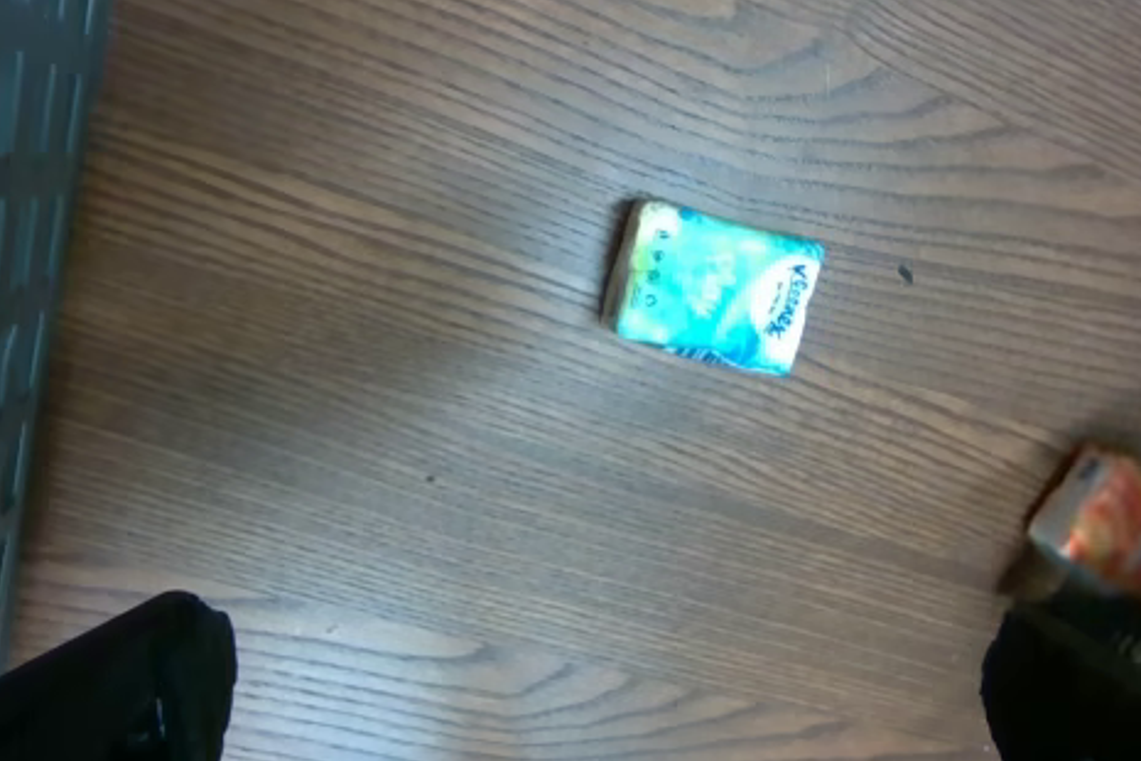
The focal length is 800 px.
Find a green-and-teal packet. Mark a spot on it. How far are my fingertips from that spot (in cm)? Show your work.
Where the fingertips would meet: pixel (595, 643), depth ≈ 9.5 cm
Green-and-teal packet: pixel (710, 281), depth ≈ 29.8 cm
Ahead = object depth − fingertip depth = 29.8 − 9.5 = 20.3 cm
Right of the fingertips ≈ 4.1 cm
Down from the fingertips ≈ -6.4 cm
Distance = √(ahead² + right² + down²) = √(20.3² + 4.1² + (-6.4)²) = 21.7 cm
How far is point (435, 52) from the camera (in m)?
0.293
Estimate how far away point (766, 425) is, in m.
0.346
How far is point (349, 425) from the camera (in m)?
0.313
